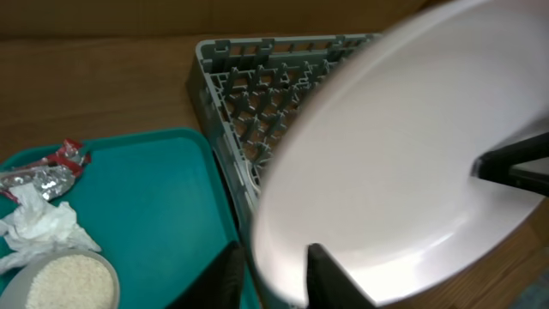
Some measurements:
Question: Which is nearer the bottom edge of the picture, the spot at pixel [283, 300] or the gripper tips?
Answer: The spot at pixel [283, 300].

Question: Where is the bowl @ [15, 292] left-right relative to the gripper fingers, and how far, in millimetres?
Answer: Left 308 mm.

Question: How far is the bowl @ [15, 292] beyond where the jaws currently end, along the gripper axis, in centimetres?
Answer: About 15.2 cm.

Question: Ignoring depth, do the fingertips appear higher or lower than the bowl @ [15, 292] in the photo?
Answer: Higher.

